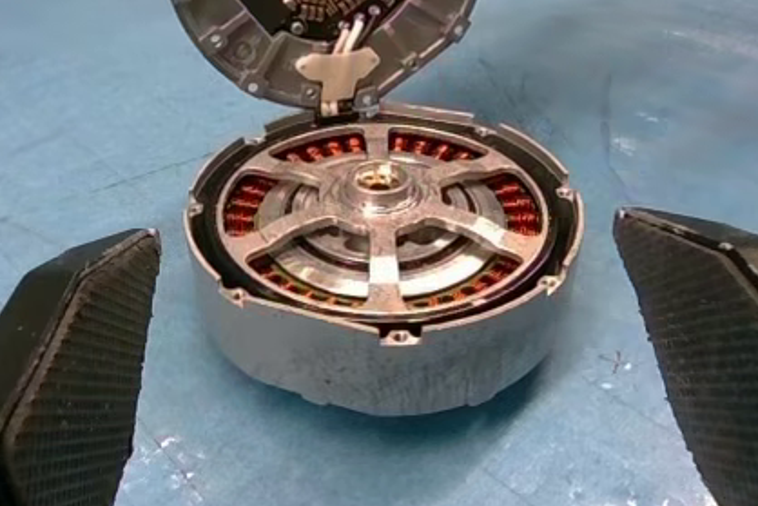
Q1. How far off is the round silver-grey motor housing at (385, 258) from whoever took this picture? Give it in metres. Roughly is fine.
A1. approx. 0.16 m

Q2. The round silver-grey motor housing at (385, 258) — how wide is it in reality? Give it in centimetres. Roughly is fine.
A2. approx. 9 cm

